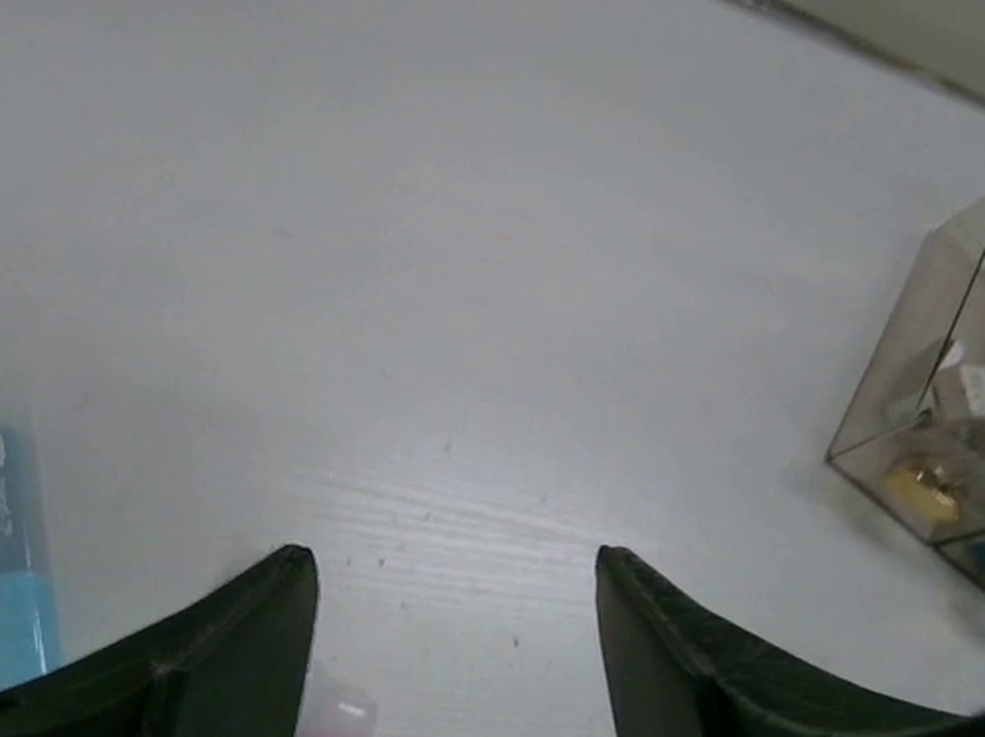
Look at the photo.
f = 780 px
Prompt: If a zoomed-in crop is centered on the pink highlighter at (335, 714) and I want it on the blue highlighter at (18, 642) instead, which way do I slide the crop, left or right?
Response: left

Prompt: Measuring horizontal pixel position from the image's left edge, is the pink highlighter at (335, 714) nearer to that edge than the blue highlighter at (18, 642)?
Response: no

